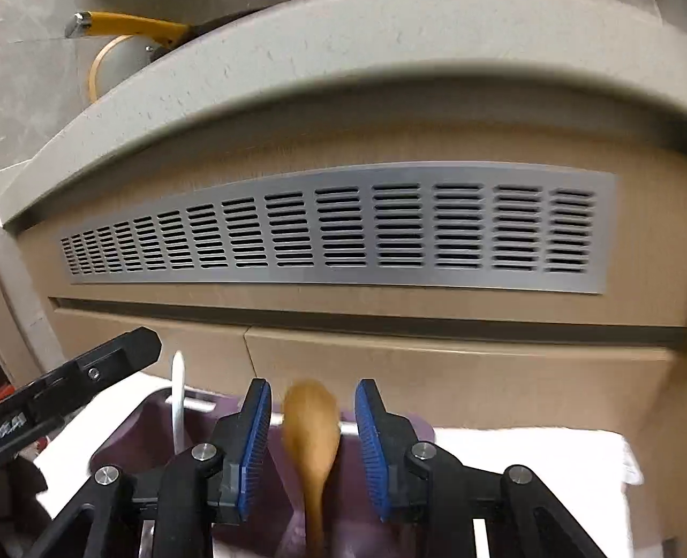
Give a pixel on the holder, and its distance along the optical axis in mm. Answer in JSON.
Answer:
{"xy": [138, 444], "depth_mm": 165}

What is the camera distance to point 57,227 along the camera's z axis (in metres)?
0.318

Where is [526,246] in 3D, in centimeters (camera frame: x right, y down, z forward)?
(11.5, -2.2, 18.4)

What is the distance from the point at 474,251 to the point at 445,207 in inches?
1.29

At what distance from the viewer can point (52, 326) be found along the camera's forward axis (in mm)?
452

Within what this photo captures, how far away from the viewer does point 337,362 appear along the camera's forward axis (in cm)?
27.1

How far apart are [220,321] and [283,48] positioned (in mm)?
248

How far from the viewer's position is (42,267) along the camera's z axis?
0.377 meters

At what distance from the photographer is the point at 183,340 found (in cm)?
32.3

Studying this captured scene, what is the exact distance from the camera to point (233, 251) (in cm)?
24.9

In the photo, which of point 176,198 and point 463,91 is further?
point 176,198

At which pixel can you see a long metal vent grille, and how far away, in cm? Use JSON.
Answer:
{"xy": [341, 228], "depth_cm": 21.7}

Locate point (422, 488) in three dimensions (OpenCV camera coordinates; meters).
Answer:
(0.020, 0.048, 0.064)

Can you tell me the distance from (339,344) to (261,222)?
11.3 centimetres

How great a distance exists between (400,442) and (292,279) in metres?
0.180

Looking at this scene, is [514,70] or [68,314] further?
[68,314]

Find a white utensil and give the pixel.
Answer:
(178, 402)

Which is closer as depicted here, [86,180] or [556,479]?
[556,479]

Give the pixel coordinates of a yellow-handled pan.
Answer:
(127,27)

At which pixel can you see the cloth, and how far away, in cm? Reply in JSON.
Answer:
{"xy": [556, 455], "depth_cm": 20.5}

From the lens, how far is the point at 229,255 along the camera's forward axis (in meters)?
0.252

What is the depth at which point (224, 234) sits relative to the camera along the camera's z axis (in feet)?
0.803

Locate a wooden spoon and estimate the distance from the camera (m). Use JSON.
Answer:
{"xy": [312, 439], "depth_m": 0.148}
